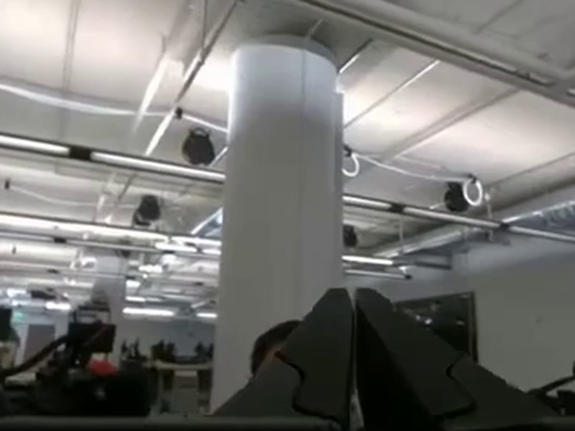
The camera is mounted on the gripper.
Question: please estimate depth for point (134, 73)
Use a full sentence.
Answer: Point (134, 73) lies at roughly 346.8 centimetres from the camera.

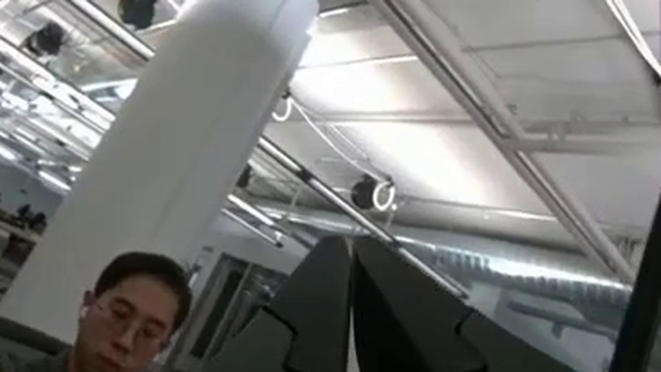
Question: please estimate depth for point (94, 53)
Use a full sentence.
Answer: Point (94, 53) lies at roughly 508.0 centimetres from the camera.

